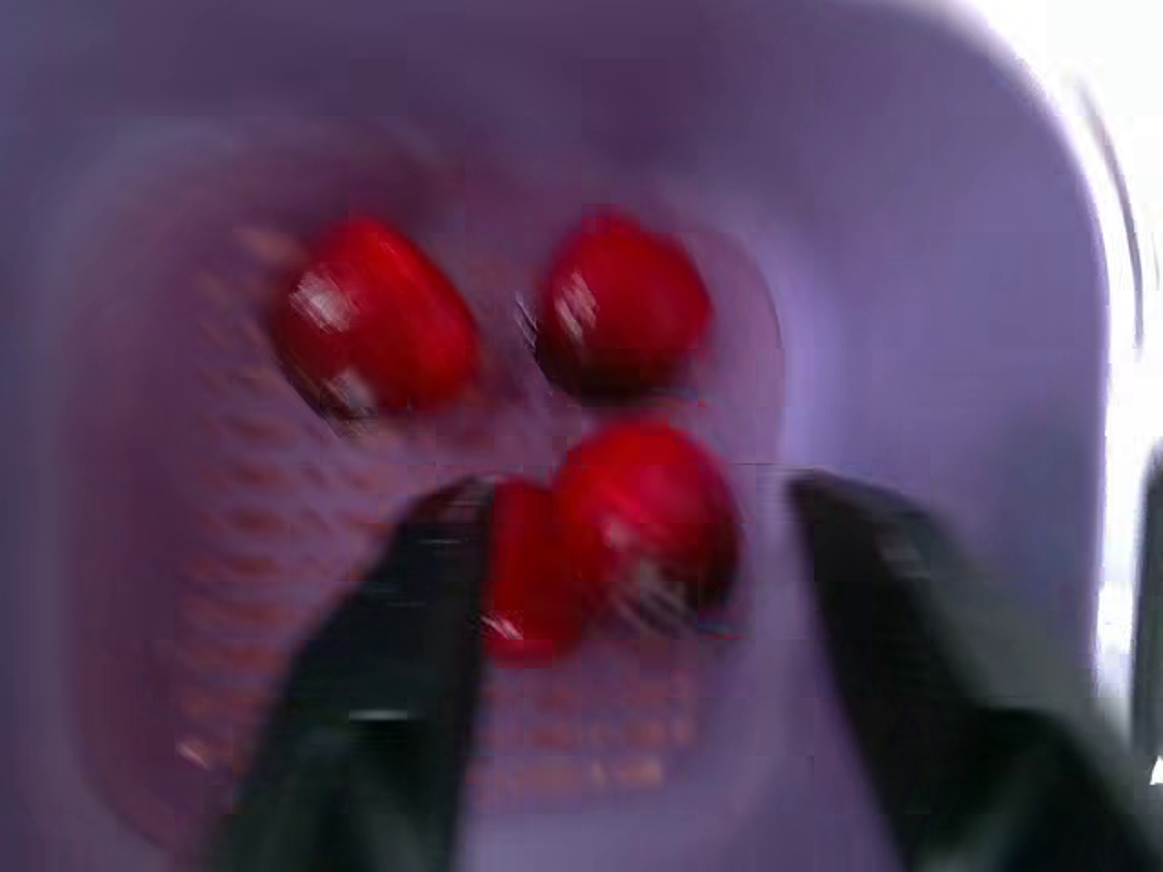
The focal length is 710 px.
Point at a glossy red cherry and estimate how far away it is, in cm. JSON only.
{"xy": [373, 331], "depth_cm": 10.5}
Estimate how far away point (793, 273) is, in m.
0.12
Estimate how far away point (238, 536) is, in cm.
12.1
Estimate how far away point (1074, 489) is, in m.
0.08
